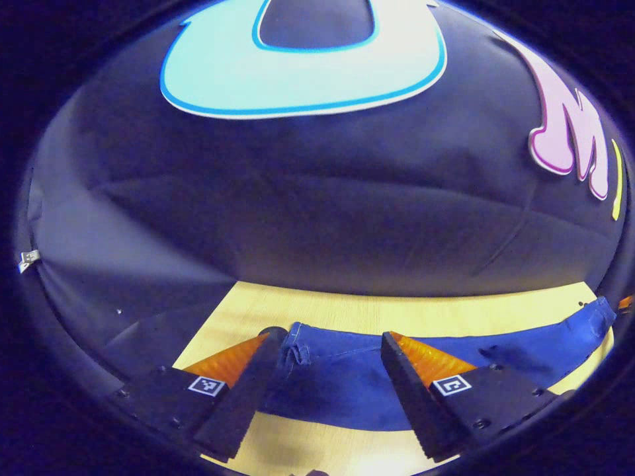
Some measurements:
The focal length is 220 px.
[request] Which one is closer up, the spot at pixel <452, 371> or the spot at pixel <254, 349>?
[reply] the spot at pixel <452, 371>
[request] is the spot at pixel <480, 370> behind the spot at pixel <251, 358> depth-wise
Return a boolean.
[reply] false
[request] How far are the spot at pixel <452, 371> and the spot at pixel <235, 392> from each other?
[reply] 10.9 centimeters
